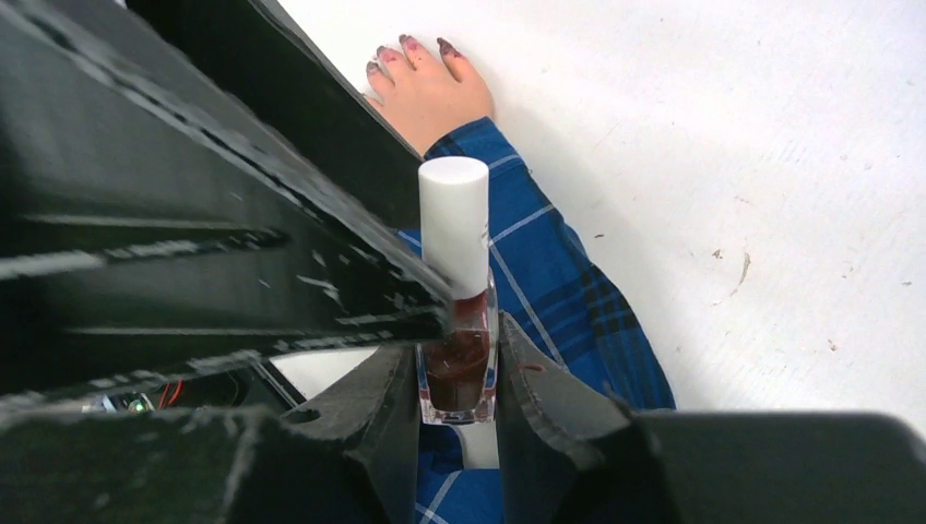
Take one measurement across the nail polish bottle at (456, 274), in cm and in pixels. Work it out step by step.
Physical size: about 6.6 cm
Edges: (456, 157), (456, 424)
Size in pixels = 424 - 157 = 267 px
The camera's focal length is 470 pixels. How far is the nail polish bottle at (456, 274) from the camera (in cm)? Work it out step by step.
Distance = focal length * physical size / size in pixels = 470 * 6.6 / 267 = 11.6 cm
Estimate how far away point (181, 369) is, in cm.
7.8
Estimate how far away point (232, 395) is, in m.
0.374
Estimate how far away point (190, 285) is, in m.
0.078
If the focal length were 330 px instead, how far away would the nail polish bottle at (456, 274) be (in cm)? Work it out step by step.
Distance = focal length * physical size / size in pixels = 330 * 6.6 / 267 = 8.2 cm
